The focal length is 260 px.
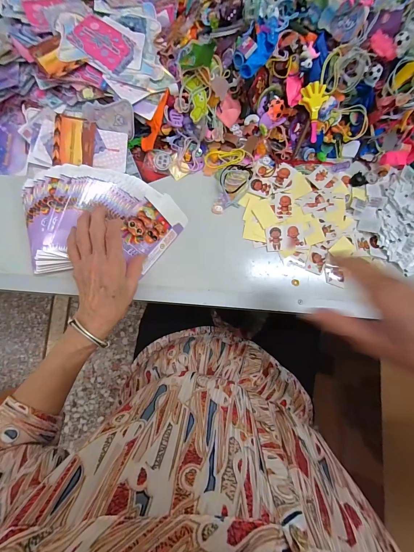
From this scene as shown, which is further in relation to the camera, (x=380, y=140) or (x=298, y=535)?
(x=380, y=140)

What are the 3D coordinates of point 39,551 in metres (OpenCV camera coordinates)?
(-0.089, 0.147, 0.136)

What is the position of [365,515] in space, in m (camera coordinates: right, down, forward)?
(0.148, 0.223, 0.239)

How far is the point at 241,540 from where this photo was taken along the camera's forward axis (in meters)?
0.146

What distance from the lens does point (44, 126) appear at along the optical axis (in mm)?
412

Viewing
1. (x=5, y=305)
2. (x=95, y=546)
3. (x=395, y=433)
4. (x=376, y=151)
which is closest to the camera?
(x=95, y=546)

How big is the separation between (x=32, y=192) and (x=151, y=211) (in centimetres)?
18.0

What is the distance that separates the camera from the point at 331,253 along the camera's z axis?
16.37 inches

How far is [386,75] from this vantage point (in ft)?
1.313

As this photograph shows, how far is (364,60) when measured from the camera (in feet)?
1.254

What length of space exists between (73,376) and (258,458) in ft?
0.764

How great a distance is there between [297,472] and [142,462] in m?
0.132

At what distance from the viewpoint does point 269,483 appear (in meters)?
0.189

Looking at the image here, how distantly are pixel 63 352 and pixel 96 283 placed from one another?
9.0 centimetres

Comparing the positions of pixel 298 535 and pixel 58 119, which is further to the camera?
pixel 58 119

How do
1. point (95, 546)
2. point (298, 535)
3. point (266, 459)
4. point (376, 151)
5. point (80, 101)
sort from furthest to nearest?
point (376, 151) → point (80, 101) → point (266, 459) → point (298, 535) → point (95, 546)

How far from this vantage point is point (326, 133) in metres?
0.430

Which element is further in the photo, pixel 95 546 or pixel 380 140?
pixel 380 140

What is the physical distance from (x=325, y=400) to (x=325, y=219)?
57.4 cm

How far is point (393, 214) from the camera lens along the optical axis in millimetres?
421

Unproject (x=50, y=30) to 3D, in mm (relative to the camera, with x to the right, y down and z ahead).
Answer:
(-242, -378, 393)

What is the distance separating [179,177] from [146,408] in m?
0.350

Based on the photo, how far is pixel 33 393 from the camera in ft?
0.956
